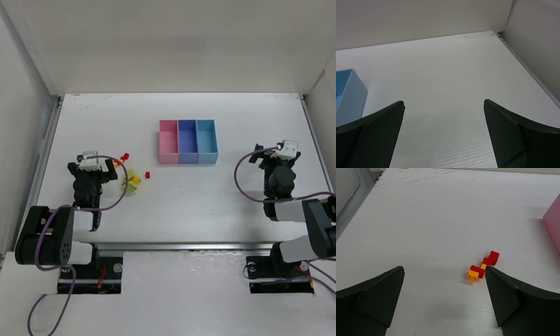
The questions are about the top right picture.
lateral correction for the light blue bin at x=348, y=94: left
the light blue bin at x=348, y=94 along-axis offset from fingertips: 0.073 m
